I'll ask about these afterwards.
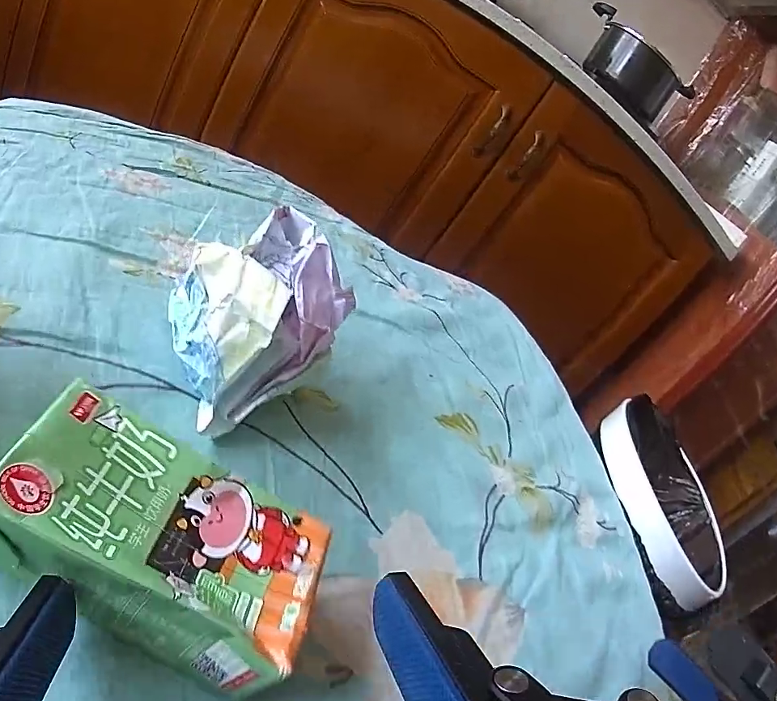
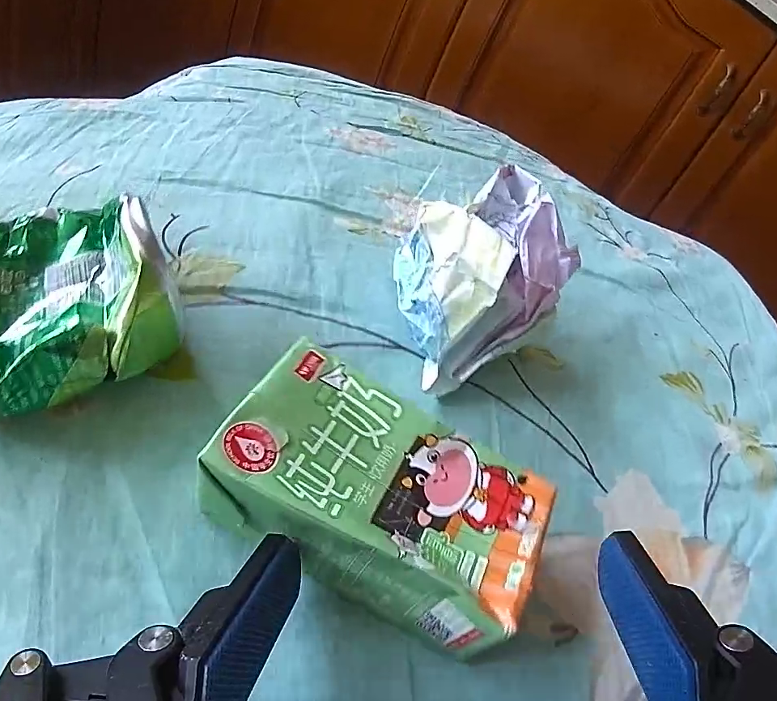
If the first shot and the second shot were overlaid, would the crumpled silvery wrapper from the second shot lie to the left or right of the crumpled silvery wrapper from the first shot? Right.
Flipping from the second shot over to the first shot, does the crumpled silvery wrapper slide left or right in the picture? Left.
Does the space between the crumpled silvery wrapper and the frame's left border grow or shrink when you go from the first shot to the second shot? Grow.
